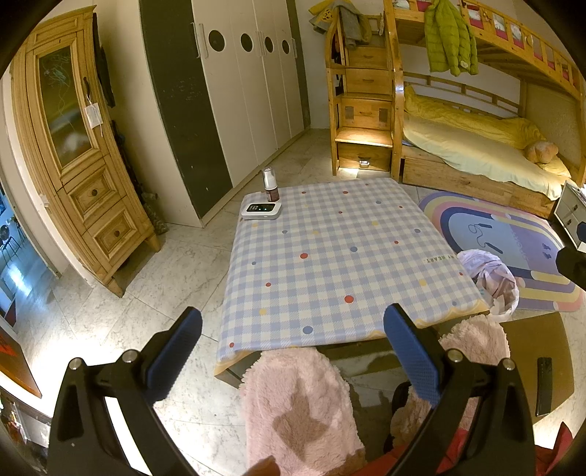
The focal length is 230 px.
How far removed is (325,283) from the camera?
14.98 inches

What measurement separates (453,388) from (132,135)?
149.4 cm

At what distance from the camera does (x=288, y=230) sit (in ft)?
1.645

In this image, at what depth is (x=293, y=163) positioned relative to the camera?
184.4cm

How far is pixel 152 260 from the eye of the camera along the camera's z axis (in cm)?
114.8

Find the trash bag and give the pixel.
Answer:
(493,280)

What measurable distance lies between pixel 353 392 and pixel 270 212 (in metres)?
0.584

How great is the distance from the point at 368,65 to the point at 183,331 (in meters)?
2.563

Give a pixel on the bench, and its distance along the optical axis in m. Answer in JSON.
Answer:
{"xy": [330, 256], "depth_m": 0.425}

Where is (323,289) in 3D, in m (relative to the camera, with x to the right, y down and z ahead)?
(0.053, 0.070, 0.372)

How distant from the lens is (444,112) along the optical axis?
1.616 meters

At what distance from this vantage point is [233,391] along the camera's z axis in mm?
617

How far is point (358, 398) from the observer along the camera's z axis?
55.5 cm

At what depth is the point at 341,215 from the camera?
1.699ft

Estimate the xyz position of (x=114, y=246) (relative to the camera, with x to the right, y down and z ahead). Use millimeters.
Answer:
(-904, -5, 885)

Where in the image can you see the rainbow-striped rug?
(513,234)

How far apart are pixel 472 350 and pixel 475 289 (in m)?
0.148

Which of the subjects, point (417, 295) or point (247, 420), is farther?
point (417, 295)

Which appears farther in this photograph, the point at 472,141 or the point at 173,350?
the point at 472,141

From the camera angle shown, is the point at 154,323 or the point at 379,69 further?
the point at 379,69
